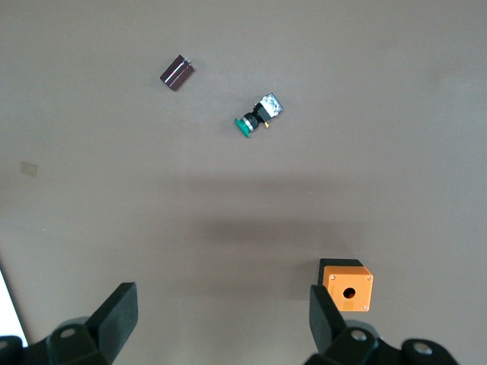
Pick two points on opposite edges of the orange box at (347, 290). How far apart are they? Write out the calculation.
Physical span ~ 7.8 cm
Edge pixels: (347, 310), (348, 266)
Apparent span = sqrt((348 - 347)**2 + (310 - 266)**2) = 44 px
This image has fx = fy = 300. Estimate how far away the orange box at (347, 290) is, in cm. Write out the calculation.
Distance from the camera = focal length * physical span / apparent span = 300 * 7.8 / 44 = 53.2 cm
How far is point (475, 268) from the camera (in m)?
0.570
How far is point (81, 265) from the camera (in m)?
0.562
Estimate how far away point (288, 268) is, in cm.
56.7
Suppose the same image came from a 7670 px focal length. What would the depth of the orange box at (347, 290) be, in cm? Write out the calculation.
Distance from the camera = focal length * physical span / apparent span = 7670 * 7.8 / 44 = 1359.7 cm
